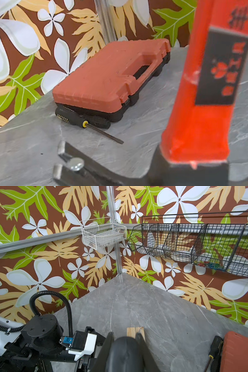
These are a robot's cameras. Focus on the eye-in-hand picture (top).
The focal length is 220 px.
<question>The orange tool case at <111, 75>: how long?</question>
<answer>31.0 cm</answer>
<question>What is the depth value of the orange tool case at <111, 75>?</question>
<answer>48.2 cm</answer>
